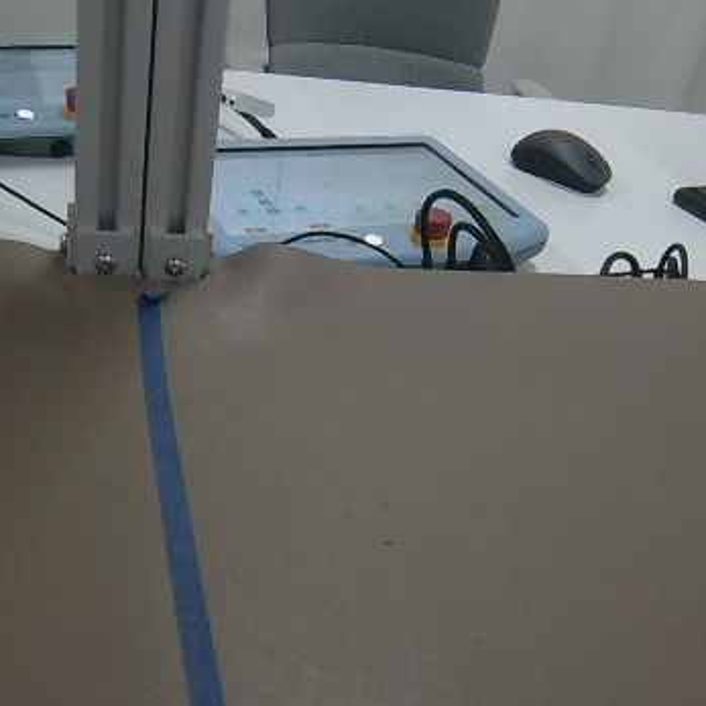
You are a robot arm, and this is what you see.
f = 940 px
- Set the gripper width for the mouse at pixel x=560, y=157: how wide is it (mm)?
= 55
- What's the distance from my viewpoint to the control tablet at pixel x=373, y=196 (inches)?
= 30.3
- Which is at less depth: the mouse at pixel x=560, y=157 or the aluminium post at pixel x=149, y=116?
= aluminium post
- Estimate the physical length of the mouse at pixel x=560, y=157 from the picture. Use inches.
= 4.0
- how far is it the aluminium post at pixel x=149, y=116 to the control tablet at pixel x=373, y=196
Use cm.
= 36.9
